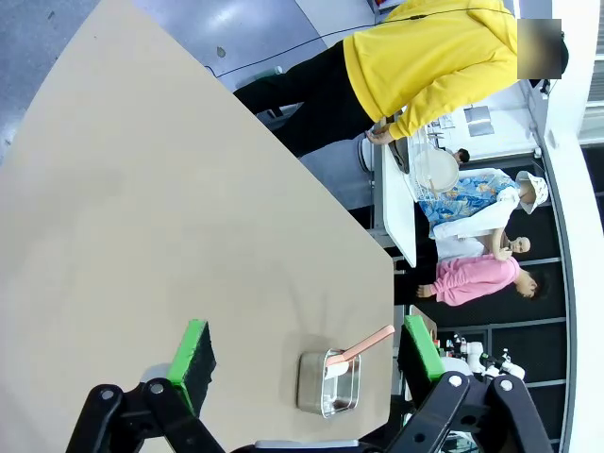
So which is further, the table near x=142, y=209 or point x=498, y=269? point x=498, y=269
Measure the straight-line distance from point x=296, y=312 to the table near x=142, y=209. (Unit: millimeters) 344
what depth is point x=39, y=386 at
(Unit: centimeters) 20.9
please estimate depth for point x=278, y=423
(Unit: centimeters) 50.2
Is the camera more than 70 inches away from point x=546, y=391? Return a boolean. True
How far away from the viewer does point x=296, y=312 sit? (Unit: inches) 23.4
